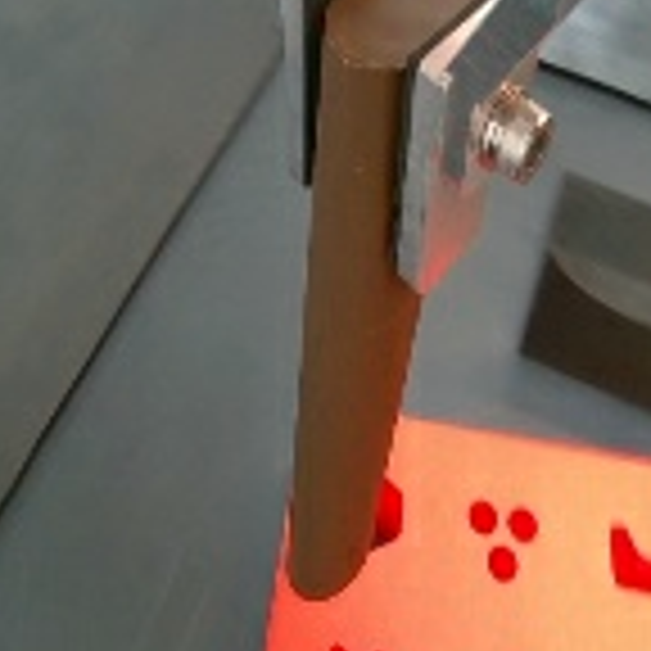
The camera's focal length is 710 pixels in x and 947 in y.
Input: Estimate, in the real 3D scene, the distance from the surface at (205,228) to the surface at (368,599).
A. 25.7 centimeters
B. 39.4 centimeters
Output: A
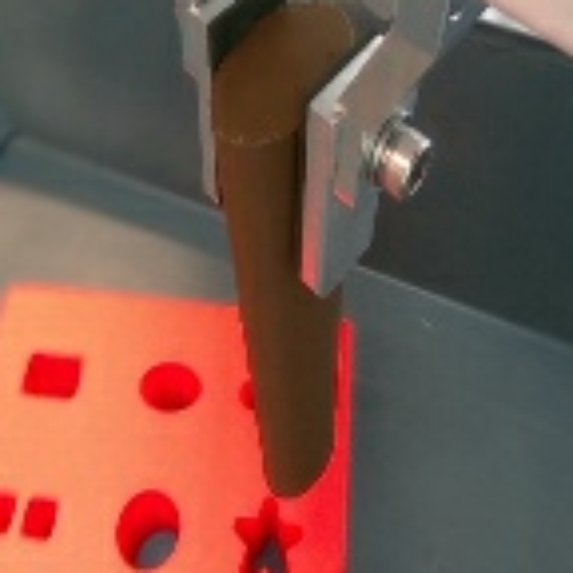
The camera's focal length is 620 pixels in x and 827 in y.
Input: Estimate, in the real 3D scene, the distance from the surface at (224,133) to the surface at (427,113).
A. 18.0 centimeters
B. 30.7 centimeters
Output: B
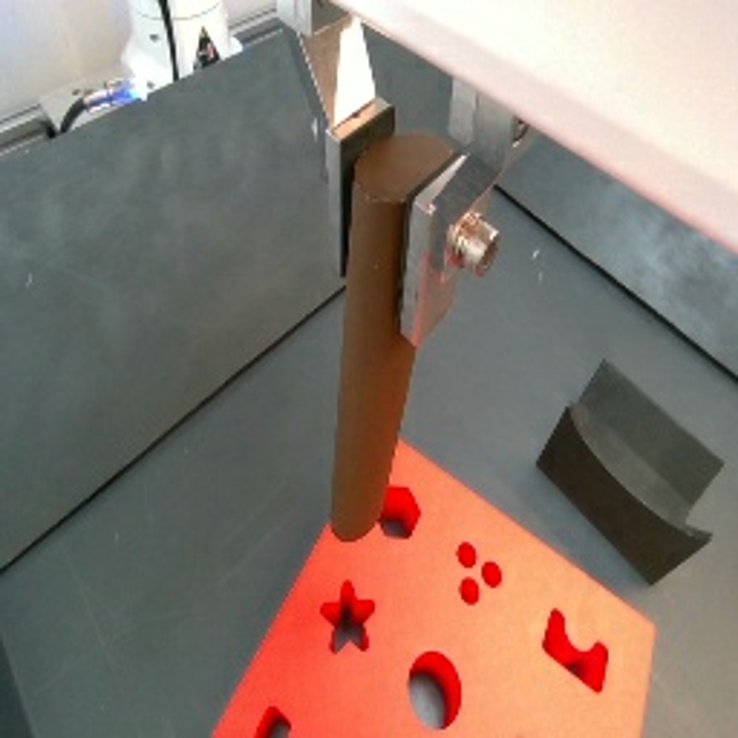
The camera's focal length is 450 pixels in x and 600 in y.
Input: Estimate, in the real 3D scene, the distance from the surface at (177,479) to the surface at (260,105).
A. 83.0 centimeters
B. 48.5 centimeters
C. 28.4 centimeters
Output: C
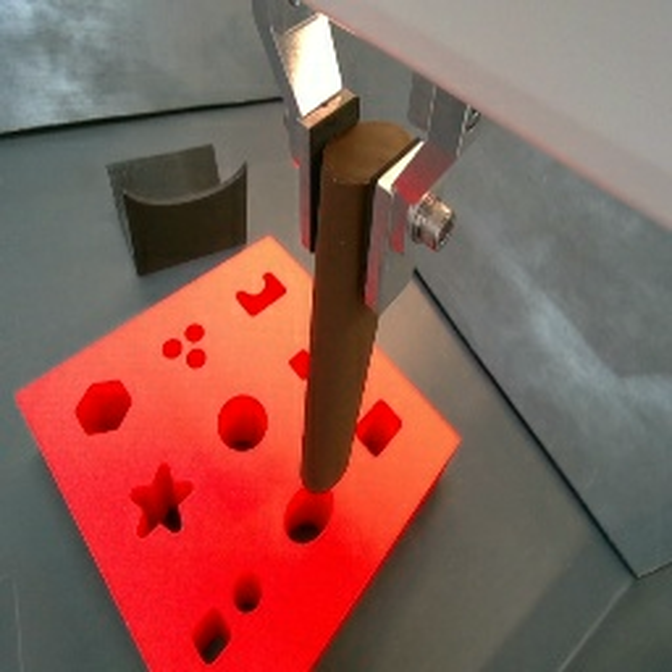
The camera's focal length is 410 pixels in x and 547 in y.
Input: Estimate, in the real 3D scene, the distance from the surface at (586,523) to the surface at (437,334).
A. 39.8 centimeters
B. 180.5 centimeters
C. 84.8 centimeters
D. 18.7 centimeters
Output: D
